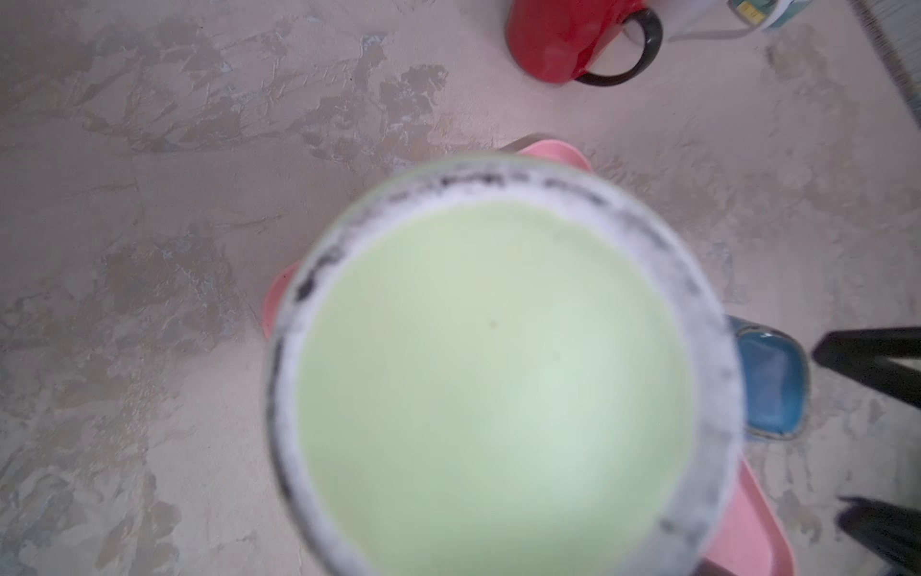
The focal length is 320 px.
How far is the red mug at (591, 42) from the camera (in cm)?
23.7
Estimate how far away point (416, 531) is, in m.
0.104
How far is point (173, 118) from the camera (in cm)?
23.1
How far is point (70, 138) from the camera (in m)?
0.219
